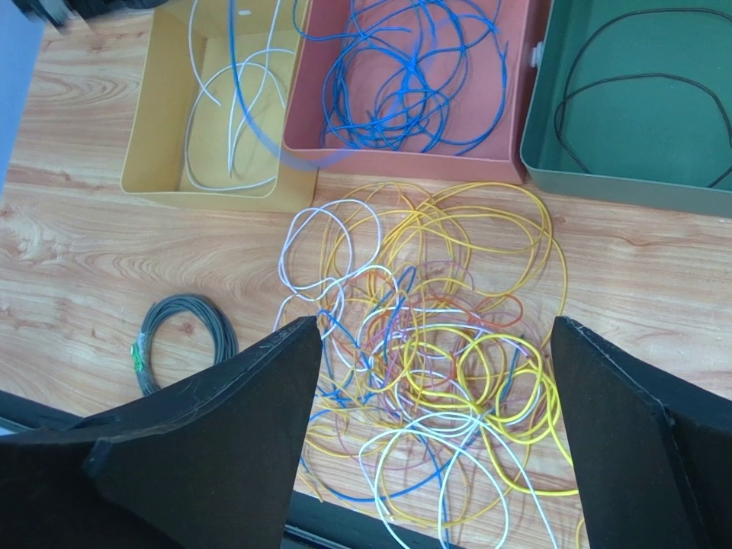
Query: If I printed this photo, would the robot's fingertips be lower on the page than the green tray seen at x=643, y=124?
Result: Yes.
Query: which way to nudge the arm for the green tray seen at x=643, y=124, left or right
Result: Right.
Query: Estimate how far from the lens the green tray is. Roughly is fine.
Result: 0.37m.
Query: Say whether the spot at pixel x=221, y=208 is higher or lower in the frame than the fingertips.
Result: Higher.
